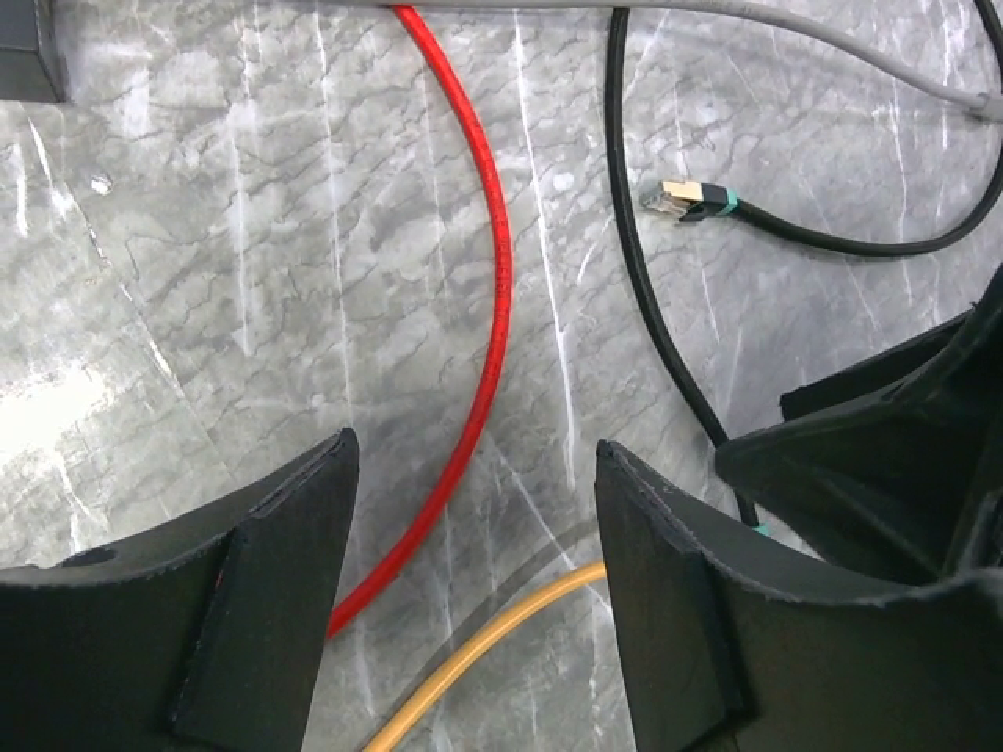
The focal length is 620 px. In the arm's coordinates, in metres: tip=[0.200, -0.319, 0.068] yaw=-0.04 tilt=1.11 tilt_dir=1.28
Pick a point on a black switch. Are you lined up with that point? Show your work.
Black switch: pixel (28, 58)
Where the gripper would land if lowered vertically: (406, 459)
Offset right in the image ≈ -0.107 m
Offset up in the image ≈ 0.092 m
Image right, in the arm's axes = (cos(yaw), sin(yaw)) = (cos(-0.04), sin(-0.04)) = (0.999, -0.040)
Image up, in the arm's axes = (-sin(yaw), cos(yaw)) = (0.040, 0.999)
Move = offset right × image right + offset up × image up = -0.107 × (0.999, -0.040) + 0.092 × (0.040, 0.999) = (-0.103, 0.096) m
New position = tip + move = (0.200, -0.319) + (-0.103, 0.096) = (0.097, -0.223) m
Length of the move = √((-0.103)² + 0.096²) = 0.141 m
Lined up (within 0.02 m)? 0.141 ≥ 0.02, so no
